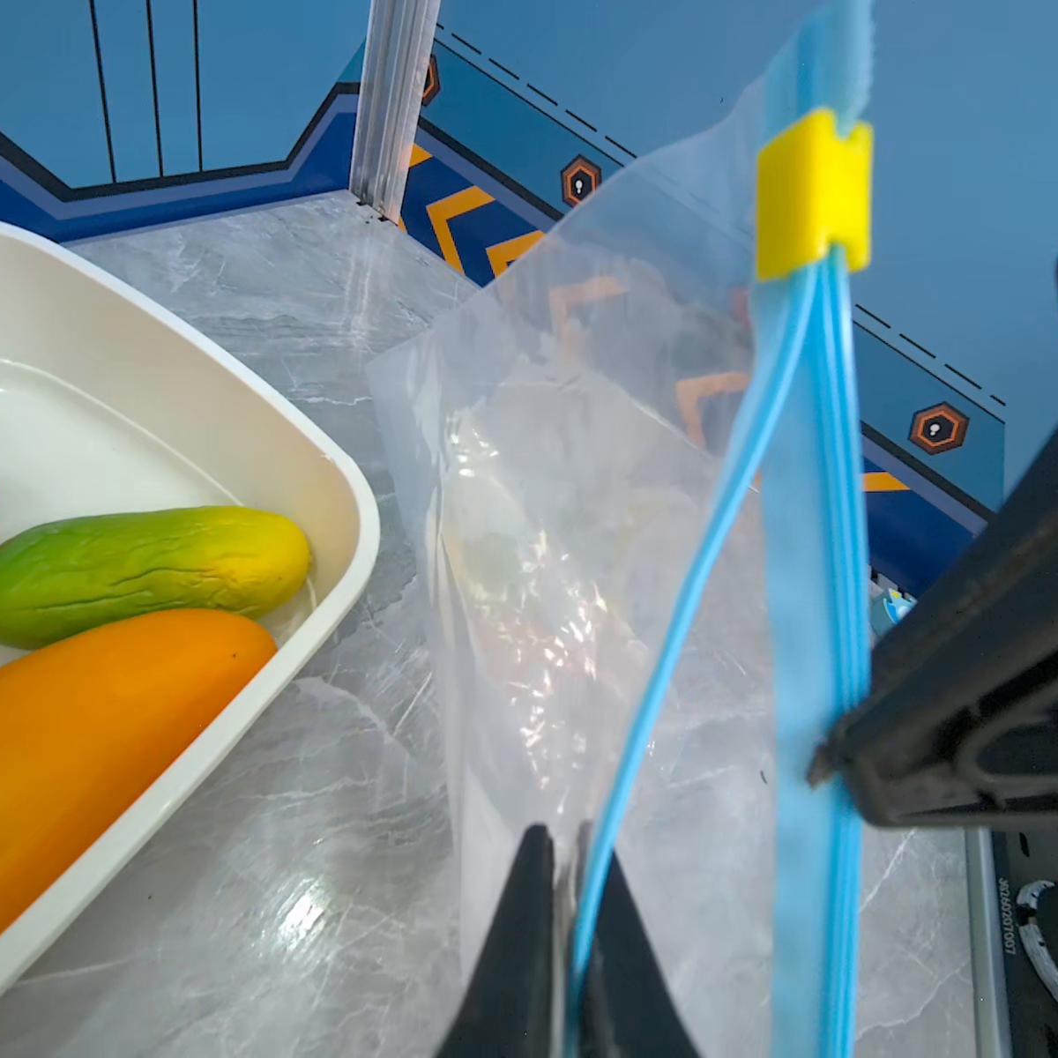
(1) Moving sideways at a steady speed, the yellow slider would exit the picture slowest by heading which way, right or left?
Solution: Left.
(2) If you cut the photo in half but wanted to keep the yellow slider, which half would you throw away, right or left?
Solution: Left.
